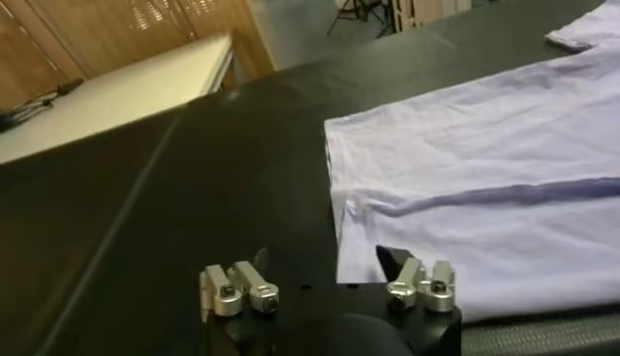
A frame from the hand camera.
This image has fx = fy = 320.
distance camera to the spot at <117, 339>:
0.30 m
larger camera distance the spot at <229, 136> or the spot at <436, 18>:
the spot at <436, 18>
lens-to-spot at <163, 14> distance:
1.26 m
the spot at <204, 27> distance from viewpoint:
1.23 m
direct distance the spot at <163, 14>–the spot at <436, 18>:
1.11 m
measured depth of the spot at <242, 51>:
1.14 m
the spot at <117, 339> distance from the spot at <165, 289>:
0.06 m
the spot at <165, 289> observed depth:
0.32 m
